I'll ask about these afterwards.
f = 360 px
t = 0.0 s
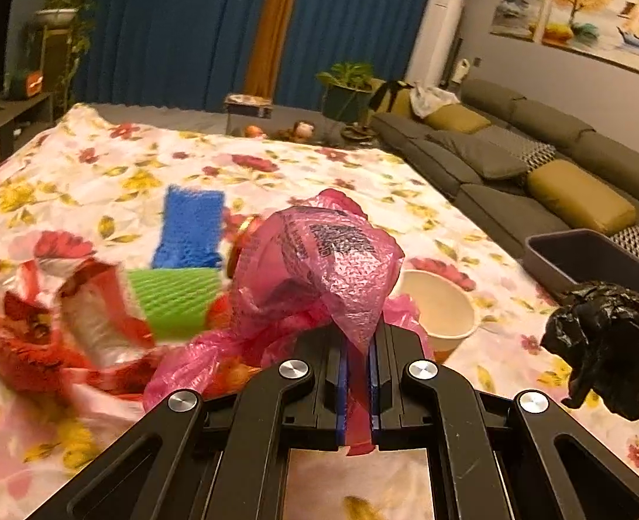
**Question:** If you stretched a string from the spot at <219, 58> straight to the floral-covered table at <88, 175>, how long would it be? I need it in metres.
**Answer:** 2.87 metres

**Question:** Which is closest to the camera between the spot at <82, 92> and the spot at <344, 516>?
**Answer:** The spot at <344, 516> is nearer.

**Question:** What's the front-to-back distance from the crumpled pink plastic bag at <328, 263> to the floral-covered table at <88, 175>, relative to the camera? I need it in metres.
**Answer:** It's 0.31 metres deeper.

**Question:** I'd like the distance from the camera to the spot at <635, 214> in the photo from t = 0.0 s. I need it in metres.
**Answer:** Depth: 1.25 metres.

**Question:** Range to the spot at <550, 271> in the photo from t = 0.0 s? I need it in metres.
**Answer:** It's 0.40 metres away.

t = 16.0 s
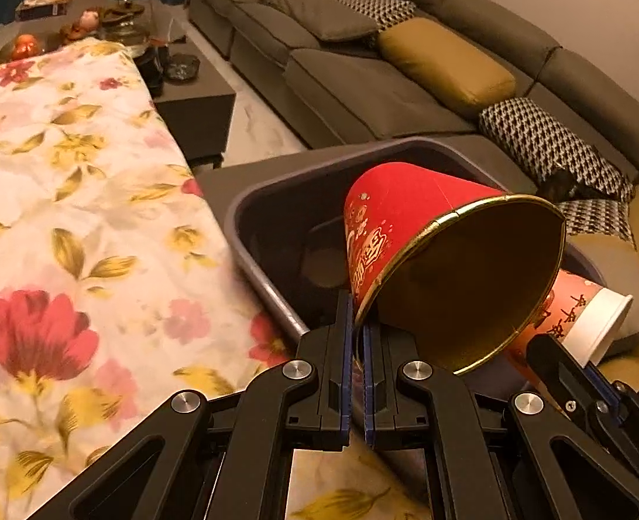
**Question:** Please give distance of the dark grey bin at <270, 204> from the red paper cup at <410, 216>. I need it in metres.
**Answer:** The distance is about 0.15 metres.

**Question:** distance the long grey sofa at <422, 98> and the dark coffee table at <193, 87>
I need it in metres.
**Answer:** Best guess: 0.91 metres.

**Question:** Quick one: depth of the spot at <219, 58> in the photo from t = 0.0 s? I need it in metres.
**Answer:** Approximately 2.70 metres.

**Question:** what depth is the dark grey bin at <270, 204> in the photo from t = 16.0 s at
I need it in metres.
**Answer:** Roughly 0.24 metres from the viewpoint.

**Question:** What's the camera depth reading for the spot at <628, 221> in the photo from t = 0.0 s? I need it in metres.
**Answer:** The camera is 1.25 metres from the spot at <628, 221> in the photo from t = 0.0 s.

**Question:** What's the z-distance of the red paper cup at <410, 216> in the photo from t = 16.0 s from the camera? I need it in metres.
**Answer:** Looks like 0.10 metres.

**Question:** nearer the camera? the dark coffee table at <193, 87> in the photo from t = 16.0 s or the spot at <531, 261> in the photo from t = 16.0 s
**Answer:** The spot at <531, 261> in the photo from t = 16.0 s is closest.

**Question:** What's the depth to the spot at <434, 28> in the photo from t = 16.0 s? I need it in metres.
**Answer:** Close to 1.34 metres.

